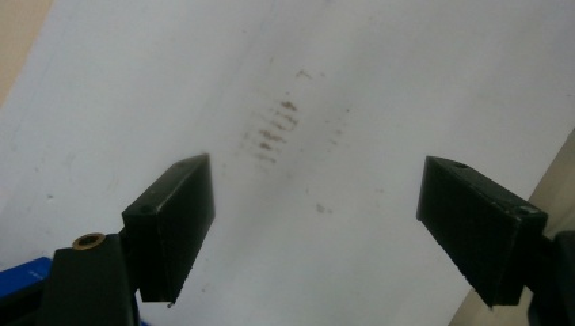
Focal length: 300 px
Seen from the camera, the spot at (x=228, y=300) lies at a depth of 29.6 cm.
Going straight from the spot at (x=539, y=132) to the spot at (x=244, y=234) covers 29.2 cm.
Seen from the camera, of the spot at (x=244, y=234) and the spot at (x=114, y=258) the further one is the spot at (x=244, y=234).
The 3D distance between the spot at (x=114, y=258) and the spot at (x=484, y=163) comes to 30.6 cm.
